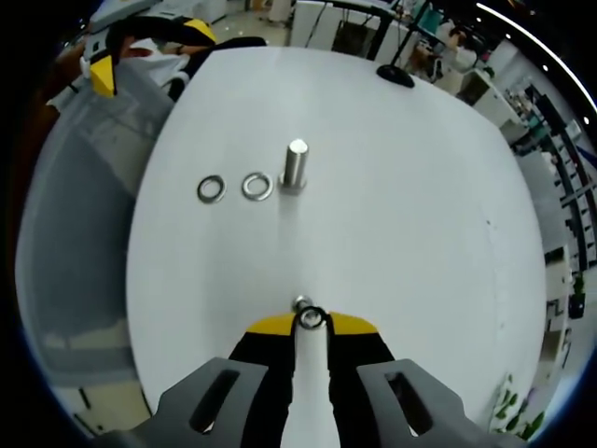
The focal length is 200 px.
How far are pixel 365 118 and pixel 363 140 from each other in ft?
0.19

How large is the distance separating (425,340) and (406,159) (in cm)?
26.2

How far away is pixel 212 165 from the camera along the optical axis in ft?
0.71

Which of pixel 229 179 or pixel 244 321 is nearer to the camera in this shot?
pixel 244 321

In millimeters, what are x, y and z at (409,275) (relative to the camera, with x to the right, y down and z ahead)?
(123, 58, 210)

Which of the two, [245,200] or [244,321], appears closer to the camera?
[244,321]

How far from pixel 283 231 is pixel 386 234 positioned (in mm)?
120

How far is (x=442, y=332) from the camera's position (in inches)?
7.57

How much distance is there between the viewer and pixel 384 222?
0.23 m

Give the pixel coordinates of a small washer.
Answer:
[310,318]

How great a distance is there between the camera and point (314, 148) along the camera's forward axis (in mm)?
244

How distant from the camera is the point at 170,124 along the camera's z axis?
0.23 meters

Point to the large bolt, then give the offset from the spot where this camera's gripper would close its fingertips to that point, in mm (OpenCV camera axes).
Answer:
[296, 163], offset (-13, -119, 45)

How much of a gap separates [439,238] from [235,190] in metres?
0.28

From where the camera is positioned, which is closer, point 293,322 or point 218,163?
point 293,322

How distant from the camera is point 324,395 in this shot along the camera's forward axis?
0.505 ft

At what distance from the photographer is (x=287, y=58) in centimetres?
32.7

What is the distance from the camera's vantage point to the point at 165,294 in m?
0.16

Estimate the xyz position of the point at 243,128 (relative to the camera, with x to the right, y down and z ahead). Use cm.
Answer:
(-8.7, -13.7, 24.0)
